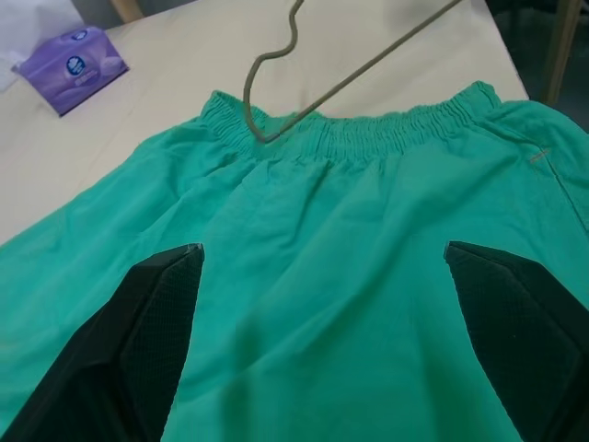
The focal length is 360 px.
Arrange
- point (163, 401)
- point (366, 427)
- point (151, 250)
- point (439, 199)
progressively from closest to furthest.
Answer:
point (163, 401) < point (366, 427) < point (439, 199) < point (151, 250)

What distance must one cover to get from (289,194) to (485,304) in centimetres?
14.2

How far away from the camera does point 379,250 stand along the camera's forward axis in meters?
0.17

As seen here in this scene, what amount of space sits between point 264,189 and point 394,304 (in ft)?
0.35

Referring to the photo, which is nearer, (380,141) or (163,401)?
(163,401)

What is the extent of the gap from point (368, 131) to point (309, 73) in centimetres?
12.4

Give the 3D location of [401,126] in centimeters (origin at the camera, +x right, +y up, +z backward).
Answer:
(6.8, 6.2, -22.9)

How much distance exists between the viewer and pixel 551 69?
2.417 feet

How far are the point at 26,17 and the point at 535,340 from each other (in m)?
0.59

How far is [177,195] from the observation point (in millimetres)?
243

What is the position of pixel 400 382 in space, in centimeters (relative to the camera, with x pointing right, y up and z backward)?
(4.0, -6.1, -13.6)

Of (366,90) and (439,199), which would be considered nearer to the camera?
(439,199)

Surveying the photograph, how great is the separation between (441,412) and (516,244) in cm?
7.9

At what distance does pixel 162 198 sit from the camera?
240 mm

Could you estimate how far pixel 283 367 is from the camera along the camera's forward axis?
5.80 inches

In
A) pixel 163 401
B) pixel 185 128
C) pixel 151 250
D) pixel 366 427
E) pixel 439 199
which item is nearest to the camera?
pixel 163 401

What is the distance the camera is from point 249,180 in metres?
0.23

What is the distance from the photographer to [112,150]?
0.37 meters

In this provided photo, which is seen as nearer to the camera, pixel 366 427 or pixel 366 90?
pixel 366 427

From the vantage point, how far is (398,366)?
0.458 ft

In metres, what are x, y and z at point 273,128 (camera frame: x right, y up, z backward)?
(-0.016, 0.072, -0.277)

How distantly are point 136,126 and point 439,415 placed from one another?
1.241ft

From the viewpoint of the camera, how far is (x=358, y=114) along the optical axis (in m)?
0.26
